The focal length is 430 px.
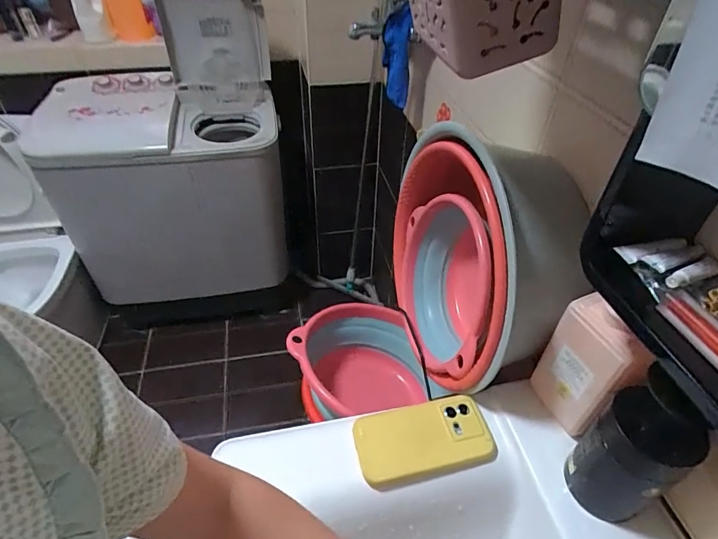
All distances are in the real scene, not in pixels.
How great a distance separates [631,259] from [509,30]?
218mm

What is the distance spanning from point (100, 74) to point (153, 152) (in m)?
0.458

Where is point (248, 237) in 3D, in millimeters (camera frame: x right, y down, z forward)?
(-417, -120, 1612)

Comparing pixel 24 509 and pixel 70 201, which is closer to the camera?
pixel 24 509

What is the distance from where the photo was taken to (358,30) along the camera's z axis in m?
1.072

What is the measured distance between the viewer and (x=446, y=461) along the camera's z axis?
0.526 meters

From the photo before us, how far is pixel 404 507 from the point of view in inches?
20.54

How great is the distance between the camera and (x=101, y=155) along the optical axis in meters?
1.330

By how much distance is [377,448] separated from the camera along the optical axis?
0.540 metres

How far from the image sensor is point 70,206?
4.806 feet

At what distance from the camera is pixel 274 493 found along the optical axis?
36.5cm

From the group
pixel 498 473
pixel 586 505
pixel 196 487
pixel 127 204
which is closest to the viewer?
pixel 196 487

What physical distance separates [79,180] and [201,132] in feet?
1.349

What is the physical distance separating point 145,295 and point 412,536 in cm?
147.9

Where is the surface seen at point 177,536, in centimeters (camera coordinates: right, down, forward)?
(-14.3, 21.1, 33.7)

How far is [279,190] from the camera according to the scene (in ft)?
4.805

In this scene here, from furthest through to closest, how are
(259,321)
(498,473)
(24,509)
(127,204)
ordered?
1. (259,321)
2. (127,204)
3. (498,473)
4. (24,509)

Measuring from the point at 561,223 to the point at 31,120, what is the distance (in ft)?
5.380

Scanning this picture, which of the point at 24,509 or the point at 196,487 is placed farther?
the point at 196,487

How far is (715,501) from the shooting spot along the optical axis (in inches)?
15.99

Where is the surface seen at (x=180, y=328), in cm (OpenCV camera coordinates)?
(-74.5, 24.6, 178.7)

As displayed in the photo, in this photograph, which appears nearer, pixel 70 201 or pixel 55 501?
pixel 55 501

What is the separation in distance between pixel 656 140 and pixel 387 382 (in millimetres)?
884
